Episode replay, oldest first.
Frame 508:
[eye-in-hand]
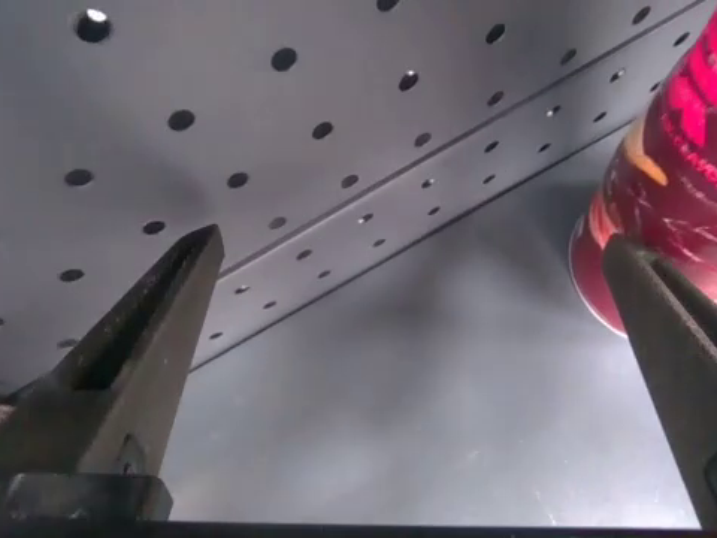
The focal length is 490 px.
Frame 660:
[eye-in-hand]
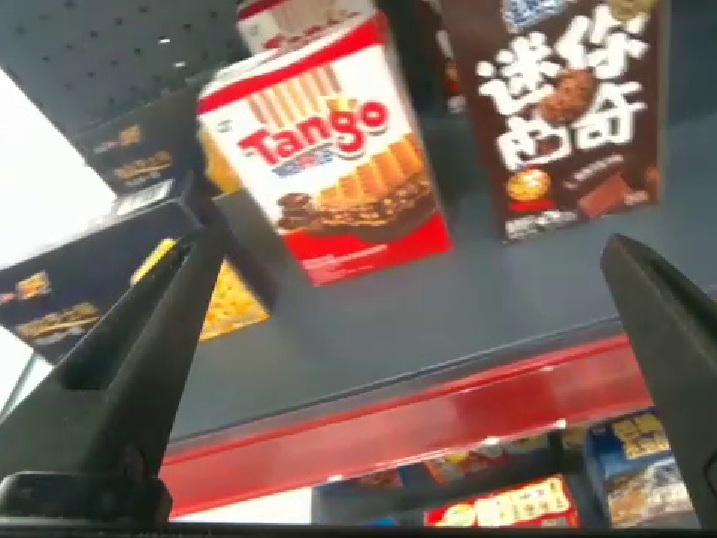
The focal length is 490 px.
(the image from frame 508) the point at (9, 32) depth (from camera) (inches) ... 3
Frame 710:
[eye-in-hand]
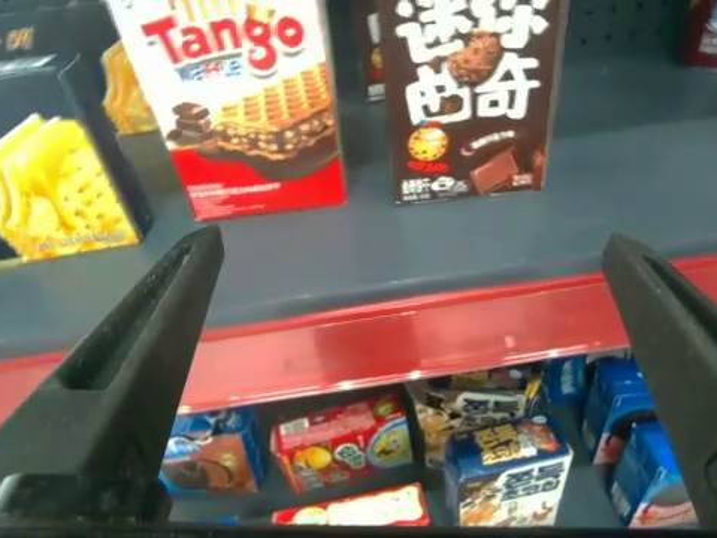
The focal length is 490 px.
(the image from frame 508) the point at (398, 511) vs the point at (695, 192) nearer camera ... point at (695, 192)
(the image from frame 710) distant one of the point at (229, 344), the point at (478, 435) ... point at (478, 435)
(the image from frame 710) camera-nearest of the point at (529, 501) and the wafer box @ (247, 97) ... wafer box @ (247, 97)
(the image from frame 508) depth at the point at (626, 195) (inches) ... 5
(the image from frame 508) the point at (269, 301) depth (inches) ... 7
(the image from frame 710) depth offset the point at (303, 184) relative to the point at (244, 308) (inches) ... 2
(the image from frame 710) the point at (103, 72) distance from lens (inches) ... 16
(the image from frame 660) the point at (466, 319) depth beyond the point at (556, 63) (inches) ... 2
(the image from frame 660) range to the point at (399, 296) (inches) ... 12
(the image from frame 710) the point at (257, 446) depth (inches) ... 24
